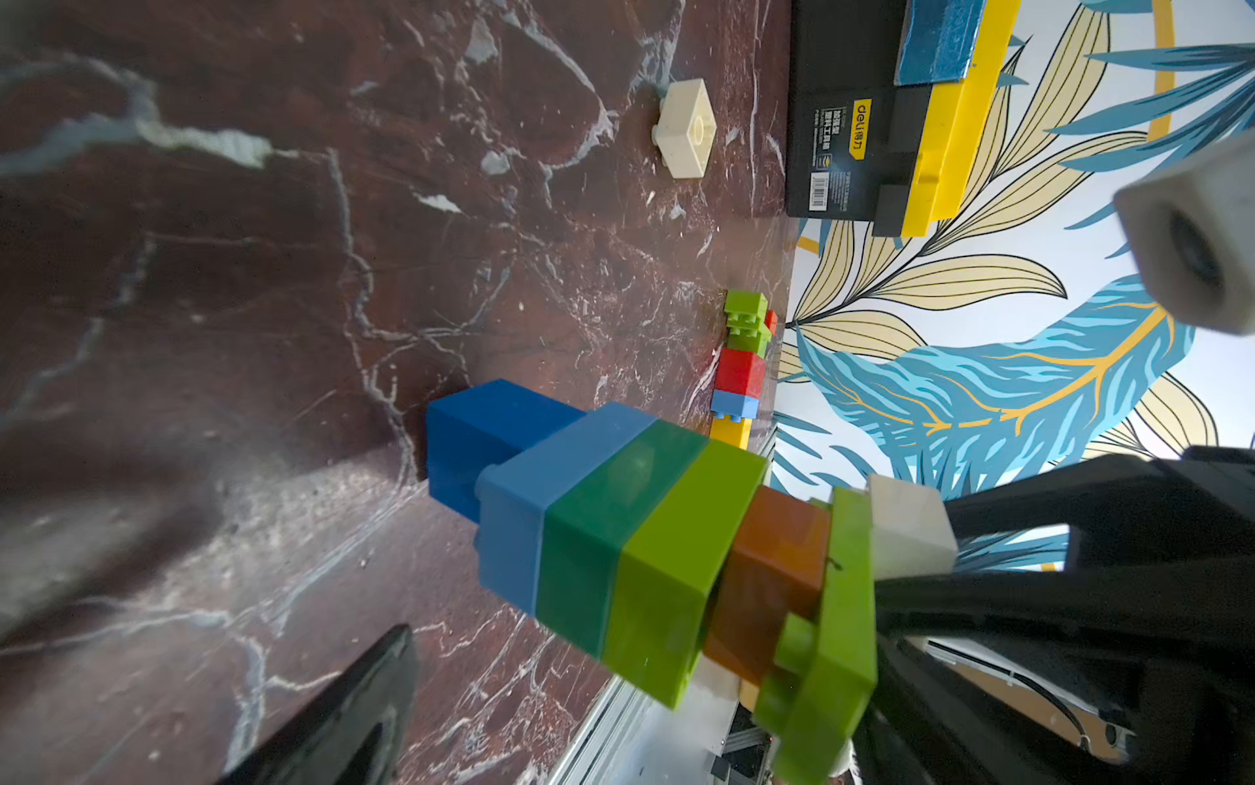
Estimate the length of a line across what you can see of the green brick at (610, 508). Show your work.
Physical size ≈ 5.8 cm
Edge pixels: (551, 628), (653, 424)
Apparent size = sqrt((653 - 551)^2 + (628 - 424)^2) = 228 px
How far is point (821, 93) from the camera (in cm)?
45.3
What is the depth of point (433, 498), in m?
0.152
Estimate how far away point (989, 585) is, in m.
0.100
